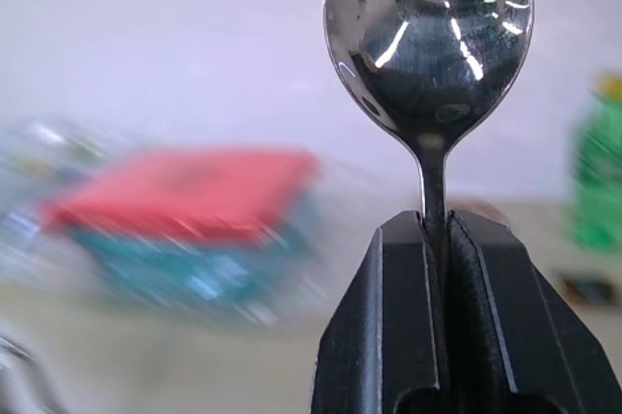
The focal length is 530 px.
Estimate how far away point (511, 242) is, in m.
0.078
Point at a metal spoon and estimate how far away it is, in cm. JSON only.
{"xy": [429, 1], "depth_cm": 10.6}
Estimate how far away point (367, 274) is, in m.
0.077
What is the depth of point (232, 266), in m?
0.451
